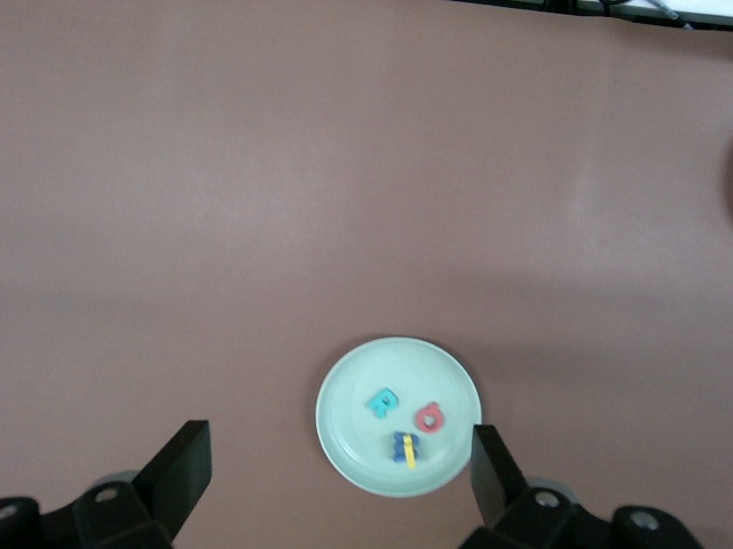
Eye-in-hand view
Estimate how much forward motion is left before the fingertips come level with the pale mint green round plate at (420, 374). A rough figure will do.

0.38 meters

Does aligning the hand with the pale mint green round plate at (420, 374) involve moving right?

yes

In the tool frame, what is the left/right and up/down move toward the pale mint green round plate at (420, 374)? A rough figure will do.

0.07 meters right, then 0.09 meters down

